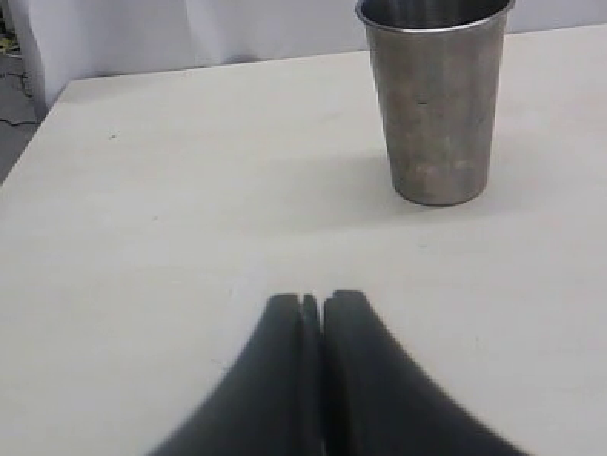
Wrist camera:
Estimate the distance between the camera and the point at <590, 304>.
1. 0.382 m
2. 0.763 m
1.
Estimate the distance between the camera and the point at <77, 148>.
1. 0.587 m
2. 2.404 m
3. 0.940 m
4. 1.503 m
1.
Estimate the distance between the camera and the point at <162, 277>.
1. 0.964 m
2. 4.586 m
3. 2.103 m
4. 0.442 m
4.
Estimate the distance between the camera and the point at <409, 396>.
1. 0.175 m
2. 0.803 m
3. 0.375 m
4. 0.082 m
4.
